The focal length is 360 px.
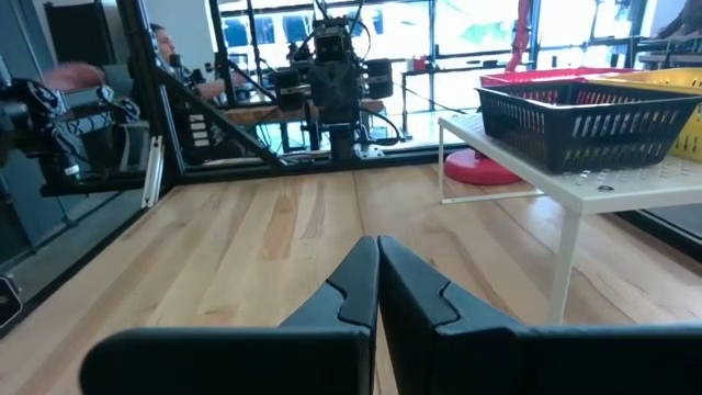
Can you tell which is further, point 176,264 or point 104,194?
point 104,194

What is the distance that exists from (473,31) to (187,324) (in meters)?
3.802

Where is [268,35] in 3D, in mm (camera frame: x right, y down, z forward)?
(-755, -1482, 3286)

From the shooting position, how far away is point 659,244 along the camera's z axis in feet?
1.365

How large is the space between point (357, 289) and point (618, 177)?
0.270 meters

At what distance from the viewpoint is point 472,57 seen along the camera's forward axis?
351.4cm

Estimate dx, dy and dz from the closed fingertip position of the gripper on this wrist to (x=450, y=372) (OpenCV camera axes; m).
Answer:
(0.004, 0.007, -0.058)

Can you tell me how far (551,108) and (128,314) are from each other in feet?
1.419

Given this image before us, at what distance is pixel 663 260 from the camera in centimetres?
38.8

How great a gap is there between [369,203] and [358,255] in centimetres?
49.9

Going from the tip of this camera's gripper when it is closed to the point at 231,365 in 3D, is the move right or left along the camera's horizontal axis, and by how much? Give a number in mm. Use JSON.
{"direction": "left", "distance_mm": 22}

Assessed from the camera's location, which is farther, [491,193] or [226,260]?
[491,193]

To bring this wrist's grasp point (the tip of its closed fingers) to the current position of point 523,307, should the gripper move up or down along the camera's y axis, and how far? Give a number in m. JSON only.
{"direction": "down", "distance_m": 0.088}

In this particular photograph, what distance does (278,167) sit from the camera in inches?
29.48

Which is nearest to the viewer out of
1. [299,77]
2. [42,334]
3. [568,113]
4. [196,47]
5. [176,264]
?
[568,113]

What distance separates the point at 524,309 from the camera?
1.105 ft

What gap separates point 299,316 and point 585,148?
0.889 feet

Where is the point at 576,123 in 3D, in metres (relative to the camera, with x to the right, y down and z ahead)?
(0.157, -0.051, 0.246)

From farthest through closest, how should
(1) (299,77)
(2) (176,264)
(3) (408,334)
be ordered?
1. (1) (299,77)
2. (2) (176,264)
3. (3) (408,334)

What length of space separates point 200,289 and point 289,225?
0.548 feet

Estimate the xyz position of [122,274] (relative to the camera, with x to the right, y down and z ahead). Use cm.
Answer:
(-28.2, 9.7, 44.0)

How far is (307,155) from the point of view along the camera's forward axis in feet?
2.588

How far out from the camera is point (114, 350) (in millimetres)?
35

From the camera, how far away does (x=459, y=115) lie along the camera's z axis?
51.4cm

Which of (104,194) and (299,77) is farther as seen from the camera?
(104,194)

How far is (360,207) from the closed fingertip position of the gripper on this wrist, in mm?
468

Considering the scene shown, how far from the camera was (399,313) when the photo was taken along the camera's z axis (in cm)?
7.7
